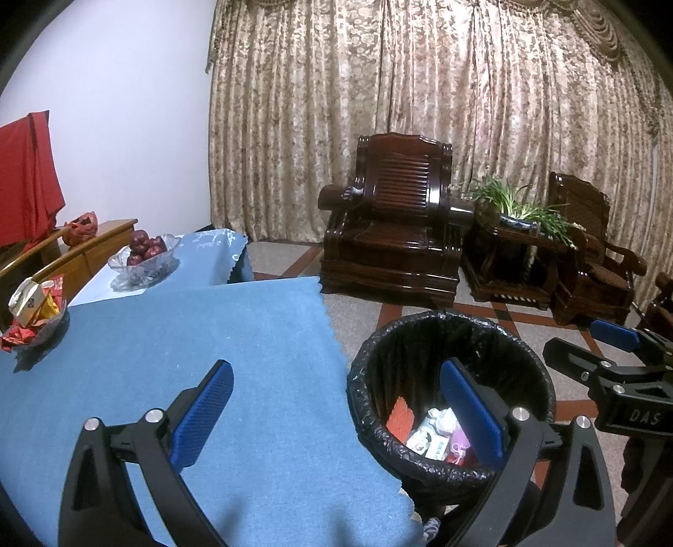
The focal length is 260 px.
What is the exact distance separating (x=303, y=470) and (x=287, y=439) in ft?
0.163

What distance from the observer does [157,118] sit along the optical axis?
1.385 m

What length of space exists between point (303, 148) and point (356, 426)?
2.180 meters

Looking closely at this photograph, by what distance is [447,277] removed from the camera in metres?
1.284

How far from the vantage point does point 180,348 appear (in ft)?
1.353

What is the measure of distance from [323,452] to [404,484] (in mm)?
107

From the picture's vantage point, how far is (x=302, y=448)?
273 mm

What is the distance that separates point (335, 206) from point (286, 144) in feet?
3.645

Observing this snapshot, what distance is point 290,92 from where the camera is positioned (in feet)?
5.687

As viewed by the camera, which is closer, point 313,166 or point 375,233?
point 375,233

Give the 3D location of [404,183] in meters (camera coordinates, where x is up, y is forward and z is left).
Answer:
(0.732, 1.693, -0.482)

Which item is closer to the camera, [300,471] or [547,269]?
[300,471]

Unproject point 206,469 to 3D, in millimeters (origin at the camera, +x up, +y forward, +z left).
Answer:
(-225, 227, 160)

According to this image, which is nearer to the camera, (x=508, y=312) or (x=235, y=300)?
(x=235, y=300)

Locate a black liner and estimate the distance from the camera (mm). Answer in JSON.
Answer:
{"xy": [365, 365], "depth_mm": 362}

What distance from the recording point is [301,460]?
257 millimetres

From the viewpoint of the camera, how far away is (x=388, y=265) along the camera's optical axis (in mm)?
1369

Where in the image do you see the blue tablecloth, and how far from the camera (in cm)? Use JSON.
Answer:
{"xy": [168, 361], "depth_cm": 37.8}

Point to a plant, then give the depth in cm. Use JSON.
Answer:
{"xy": [522, 214], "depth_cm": 126.0}

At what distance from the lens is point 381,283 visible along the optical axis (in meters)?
1.399
